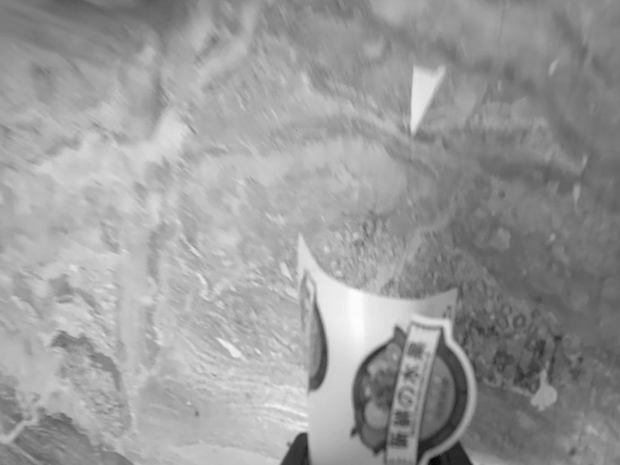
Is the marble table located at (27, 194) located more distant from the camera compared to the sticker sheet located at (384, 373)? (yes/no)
yes

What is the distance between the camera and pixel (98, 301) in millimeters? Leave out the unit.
187

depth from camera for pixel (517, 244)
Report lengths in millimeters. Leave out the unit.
107

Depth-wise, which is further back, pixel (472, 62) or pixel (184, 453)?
pixel (184, 453)

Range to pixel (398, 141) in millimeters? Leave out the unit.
122

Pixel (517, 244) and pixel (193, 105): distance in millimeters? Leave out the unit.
127

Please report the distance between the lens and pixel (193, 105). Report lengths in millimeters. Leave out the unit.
158

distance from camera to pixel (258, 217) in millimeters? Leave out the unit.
148

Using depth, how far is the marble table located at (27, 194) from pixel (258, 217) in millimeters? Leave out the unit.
123

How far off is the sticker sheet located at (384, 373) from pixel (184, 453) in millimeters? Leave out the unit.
133

